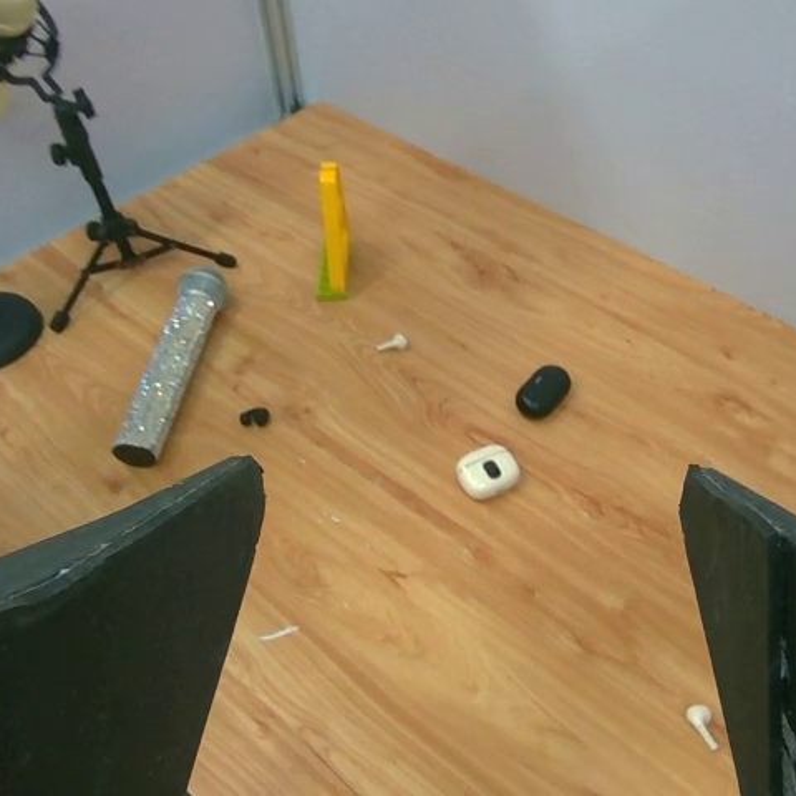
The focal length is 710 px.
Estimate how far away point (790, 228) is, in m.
0.731
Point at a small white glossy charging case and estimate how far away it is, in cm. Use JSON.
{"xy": [486, 471], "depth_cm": 62.6}
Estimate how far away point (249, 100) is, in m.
1.026
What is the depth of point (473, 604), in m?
0.569
